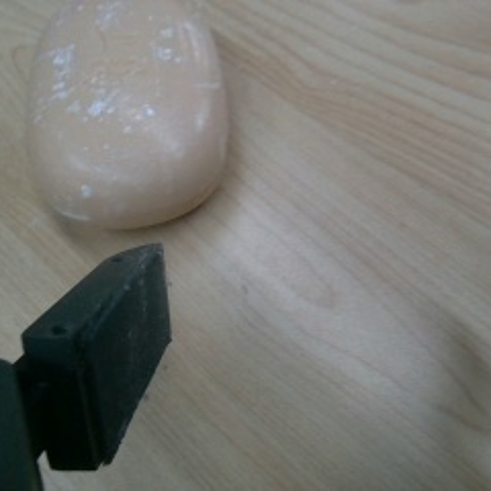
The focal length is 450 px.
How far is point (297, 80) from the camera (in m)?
0.159
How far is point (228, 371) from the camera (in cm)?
11.1
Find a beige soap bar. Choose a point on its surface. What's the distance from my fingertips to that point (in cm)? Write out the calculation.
Where the fingertips would meet: pixel (339, 271), depth ~ 11.2 cm
Beige soap bar: pixel (127, 119), depth ~ 11.5 cm
Ahead = object depth - fingertip depth = 11.5 - 11.2 = 0.3 cm
Right of the fingertips ~ -5.5 cm
Down from the fingertips ~ -3.9 cm
Total distance = sqrt(ahead**2 + right**2 + down**2) = sqrt(0.3**2 + (-5.5)**2 + (-3.9)**2) = 6.7 cm
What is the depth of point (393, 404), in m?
0.107
